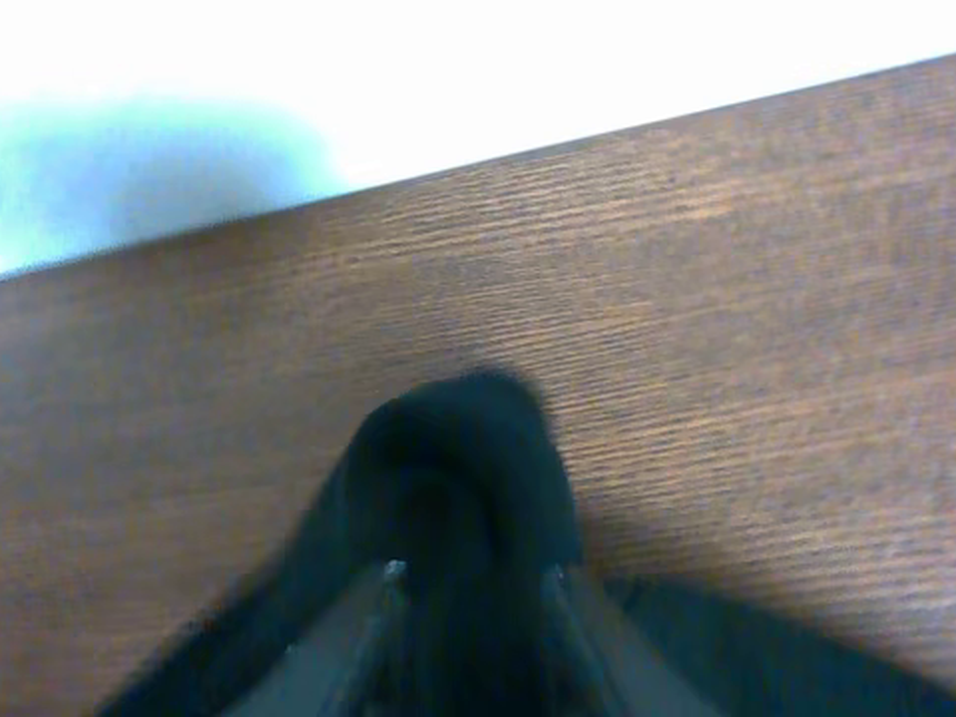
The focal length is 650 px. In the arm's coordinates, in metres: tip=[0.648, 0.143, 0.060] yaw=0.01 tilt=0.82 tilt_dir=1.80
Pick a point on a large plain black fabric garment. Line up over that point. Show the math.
Large plain black fabric garment: at (443, 498)
Where the gripper would land: (529, 598)
Error right in the picture ≈ -0.018 m
Error up in the picture ≈ 0.022 m
Picture right, in the arm's axes = (cos(yaw), sin(yaw)) = (cos(0.01), sin(0.01)) = (1.000, 0.010)
Picture up, in the arm's axes = (-sin(yaw), cos(yaw)) = (-0.010, 1.000)
Move = error right × picture right + error up × picture up = -0.018 × (1.000, 0.010) + 0.022 × (-0.010, 1.000) = (-0.018, 0.022) m
Goal = tip + move = (0.648, 0.143) + (-0.018, 0.022) = (0.630, 0.165) m
Length of the move = √((-0.018)² + 0.022²) = 0.028 m
Already lined up (within 0.02 m)? 0.028 ≥ 0.02, so no
